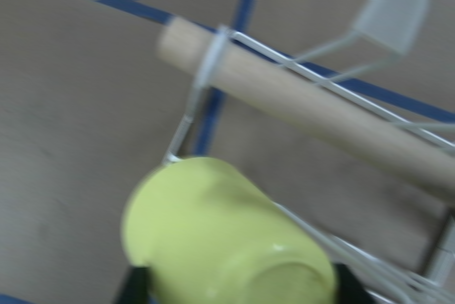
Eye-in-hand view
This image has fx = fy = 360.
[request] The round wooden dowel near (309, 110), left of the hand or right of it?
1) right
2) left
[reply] 1)
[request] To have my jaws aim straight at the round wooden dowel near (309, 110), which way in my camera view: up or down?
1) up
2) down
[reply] 1)
